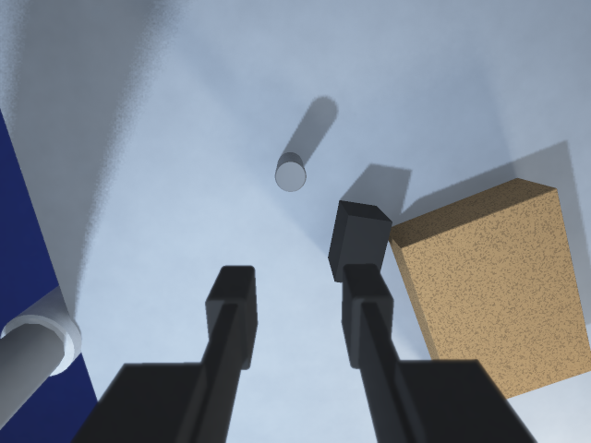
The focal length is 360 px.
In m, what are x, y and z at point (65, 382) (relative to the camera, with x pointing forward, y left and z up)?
(1.586, 1.014, -0.709)

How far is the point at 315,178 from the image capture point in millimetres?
418

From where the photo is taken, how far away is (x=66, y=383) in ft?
5.208

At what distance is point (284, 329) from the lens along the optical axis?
18.59 inches

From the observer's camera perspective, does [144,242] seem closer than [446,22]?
No

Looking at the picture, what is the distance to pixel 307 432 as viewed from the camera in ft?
1.706

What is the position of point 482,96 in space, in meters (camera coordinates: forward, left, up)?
(0.396, -0.205, 0.137)

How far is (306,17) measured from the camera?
0.371 m

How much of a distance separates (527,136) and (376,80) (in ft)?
0.609

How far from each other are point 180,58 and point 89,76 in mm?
100

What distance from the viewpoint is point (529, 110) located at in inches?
15.78

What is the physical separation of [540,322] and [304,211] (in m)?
0.291

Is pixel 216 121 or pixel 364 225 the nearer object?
pixel 364 225

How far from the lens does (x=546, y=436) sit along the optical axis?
20.88 inches

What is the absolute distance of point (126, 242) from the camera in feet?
1.426

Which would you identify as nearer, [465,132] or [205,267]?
[465,132]

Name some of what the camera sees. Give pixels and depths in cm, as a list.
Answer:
- block (358, 236): 36.6 cm
- box (497, 285): 38.7 cm
- cylinder (290, 173): 33.0 cm

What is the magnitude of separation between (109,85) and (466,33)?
1.254 ft
